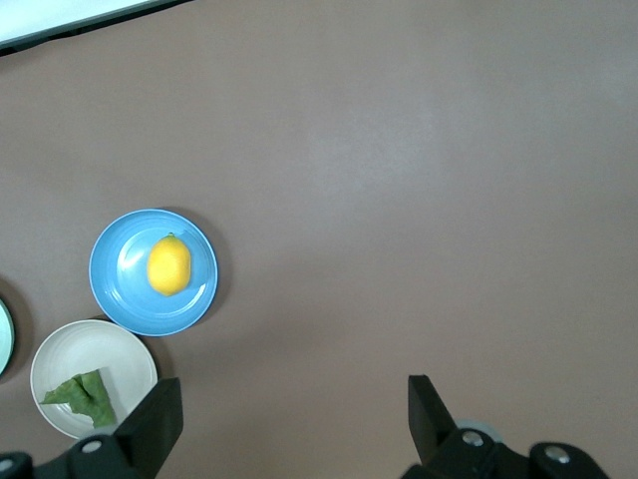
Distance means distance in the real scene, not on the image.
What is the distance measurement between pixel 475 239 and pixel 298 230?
11.07 inches

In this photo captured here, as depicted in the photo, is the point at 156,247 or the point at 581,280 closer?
the point at 156,247

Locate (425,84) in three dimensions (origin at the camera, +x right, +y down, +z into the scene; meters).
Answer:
(0.161, -0.243, 0.595)

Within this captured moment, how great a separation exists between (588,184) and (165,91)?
68.1cm

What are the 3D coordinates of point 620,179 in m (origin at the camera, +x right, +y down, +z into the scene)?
(0.475, -0.098, 0.606)

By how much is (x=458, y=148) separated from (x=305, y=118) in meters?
0.243

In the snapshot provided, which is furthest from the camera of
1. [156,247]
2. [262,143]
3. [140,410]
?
[262,143]

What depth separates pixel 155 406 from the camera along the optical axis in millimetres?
125

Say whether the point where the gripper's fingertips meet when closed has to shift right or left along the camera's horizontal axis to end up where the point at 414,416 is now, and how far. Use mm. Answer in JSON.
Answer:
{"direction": "right", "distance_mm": 45}

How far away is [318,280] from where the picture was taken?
24.32 inches

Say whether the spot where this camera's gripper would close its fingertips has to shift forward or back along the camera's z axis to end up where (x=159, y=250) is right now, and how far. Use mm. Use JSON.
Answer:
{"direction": "forward", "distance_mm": 393}

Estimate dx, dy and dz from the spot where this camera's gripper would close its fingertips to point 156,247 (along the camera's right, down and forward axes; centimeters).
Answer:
(-23.2, -5.0, 40.1)

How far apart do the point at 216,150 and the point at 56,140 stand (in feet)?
0.833

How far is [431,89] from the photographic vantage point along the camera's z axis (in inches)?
23.44

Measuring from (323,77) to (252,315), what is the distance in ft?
1.282

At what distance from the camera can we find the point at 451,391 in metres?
0.631

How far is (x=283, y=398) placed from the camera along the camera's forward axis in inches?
24.88

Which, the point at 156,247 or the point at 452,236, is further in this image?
the point at 452,236

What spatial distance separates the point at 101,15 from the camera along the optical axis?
580 mm

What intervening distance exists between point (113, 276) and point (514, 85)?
2.285 feet

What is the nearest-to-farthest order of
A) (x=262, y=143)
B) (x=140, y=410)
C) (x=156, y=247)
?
1. (x=140, y=410)
2. (x=156, y=247)
3. (x=262, y=143)

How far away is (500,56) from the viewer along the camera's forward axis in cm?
59.1

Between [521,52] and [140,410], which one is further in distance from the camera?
[521,52]

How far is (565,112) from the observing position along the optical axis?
0.598 metres

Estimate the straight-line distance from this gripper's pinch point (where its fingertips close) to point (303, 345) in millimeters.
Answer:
475

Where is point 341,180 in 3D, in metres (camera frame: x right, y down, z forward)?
(0.032, -0.095, 0.606)

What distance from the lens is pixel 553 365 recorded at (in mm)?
629
